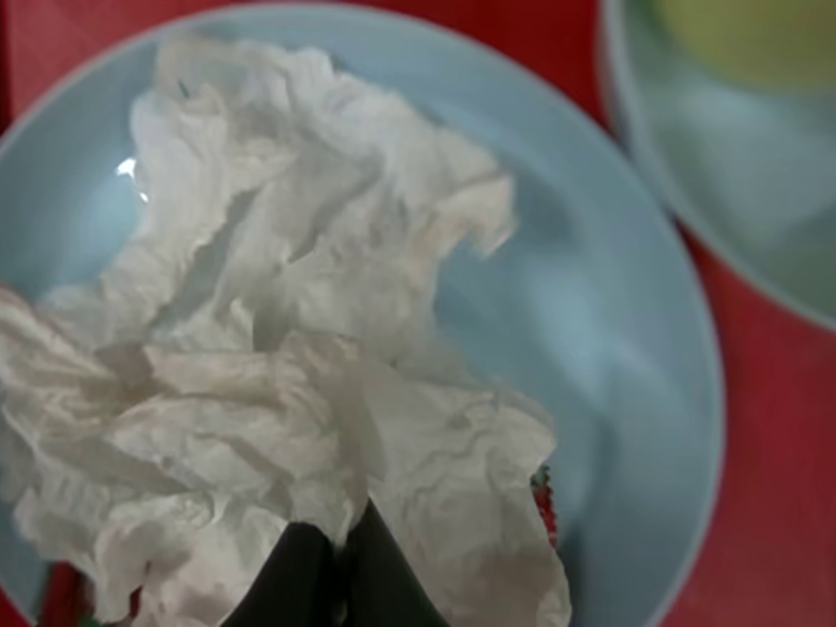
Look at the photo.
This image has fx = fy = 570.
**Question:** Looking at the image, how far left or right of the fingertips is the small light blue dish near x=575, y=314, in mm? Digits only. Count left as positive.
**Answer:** -58

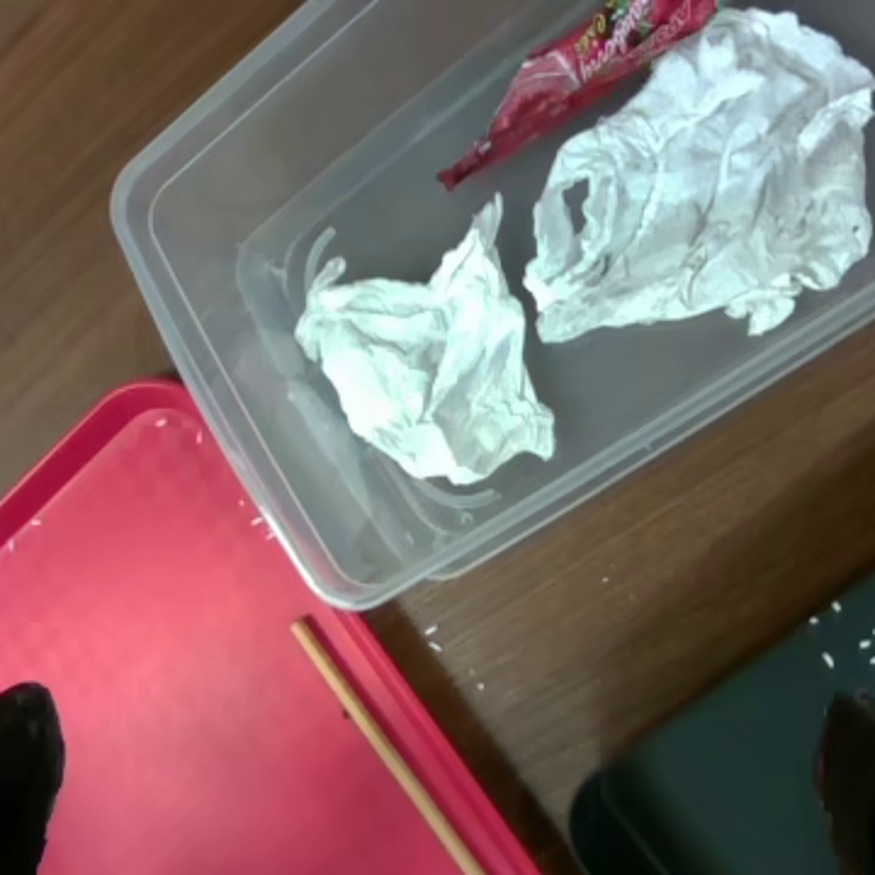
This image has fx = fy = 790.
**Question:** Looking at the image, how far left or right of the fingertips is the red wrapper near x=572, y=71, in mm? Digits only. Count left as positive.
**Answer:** -52

